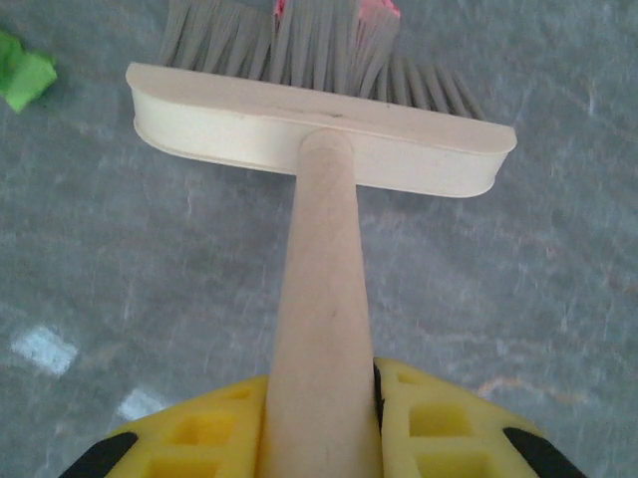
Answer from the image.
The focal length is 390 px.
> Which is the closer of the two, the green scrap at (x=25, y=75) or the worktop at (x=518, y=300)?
Should be the green scrap.
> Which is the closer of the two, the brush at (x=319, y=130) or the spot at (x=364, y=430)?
Should be the spot at (x=364, y=430).
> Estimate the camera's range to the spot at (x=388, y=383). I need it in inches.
Estimated at 3.1 inches.
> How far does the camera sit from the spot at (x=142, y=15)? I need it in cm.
Depth: 18.9 centimetres.
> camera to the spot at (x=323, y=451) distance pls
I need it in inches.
2.6 inches, roughly.
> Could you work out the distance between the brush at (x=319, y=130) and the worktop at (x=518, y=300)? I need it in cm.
approx 18.9 centimetres
